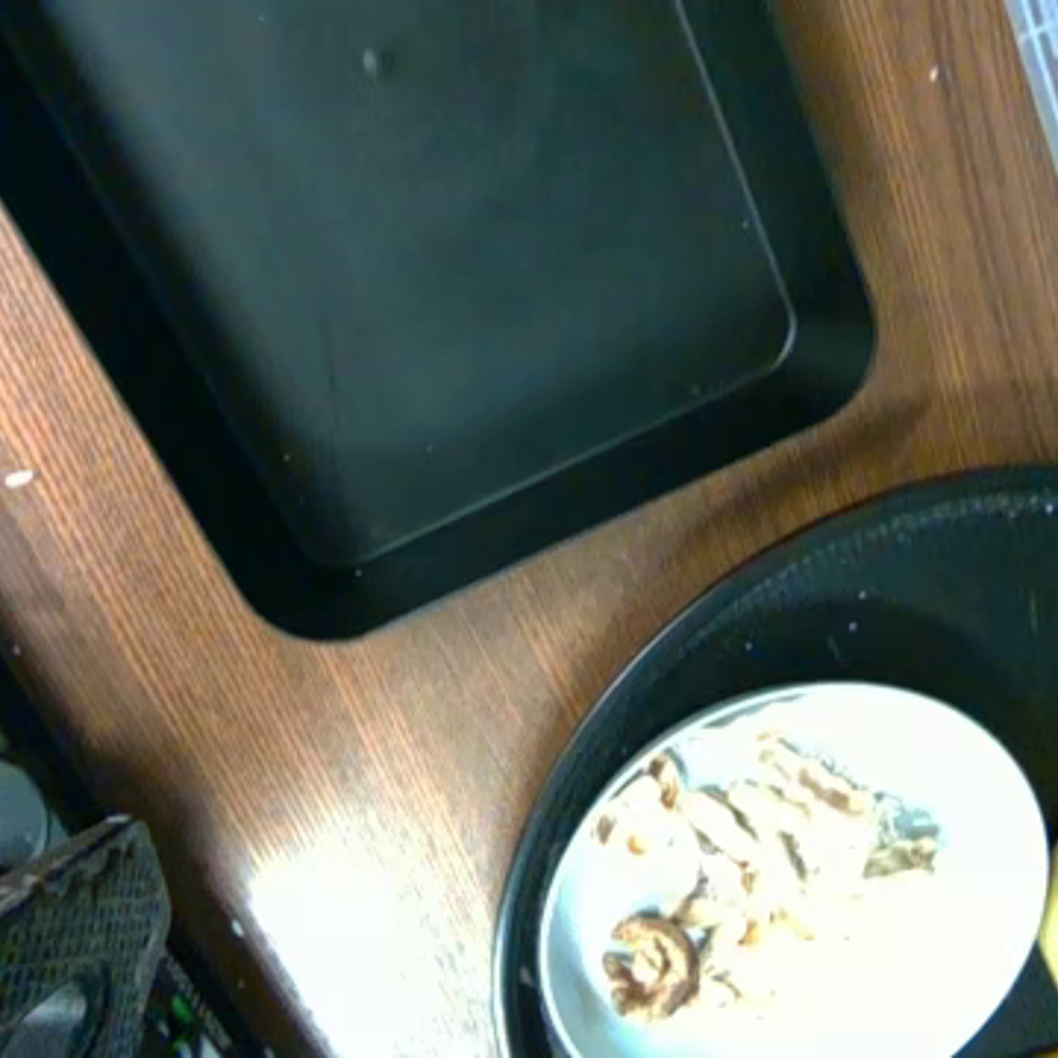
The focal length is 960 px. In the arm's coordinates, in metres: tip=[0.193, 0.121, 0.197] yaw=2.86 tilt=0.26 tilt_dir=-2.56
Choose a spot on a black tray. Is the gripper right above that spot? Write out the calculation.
Black tray: pixel (436, 233)
Spot straight below the gripper: (511, 467)
Gap right in the image: about -0.020 m
Gap up in the image: about 0.070 m
Image right, in the arm's axes = (cos(yaw), sin(yaw)) = (cos(2.86), sin(2.86)) = (-0.961, 0.278)
Image up, in the arm's axes = (-sin(yaw), cos(yaw)) = (-0.278, -0.961)
Move = gap right * image right + gap up * image up = -0.020 * (-0.961, 0.278) + 0.070 * (-0.278, -0.961) = (0.000, -0.073) m
Target = tip + move = (0.193, 0.121) + (0.000, -0.073) = (0.193, 0.048) m
Length of the move = sqrt(0.000^2 + (-0.073)^2) = 0.073 m
Lined up (within 0.02 m)? 0.073 >= 0.02, so no
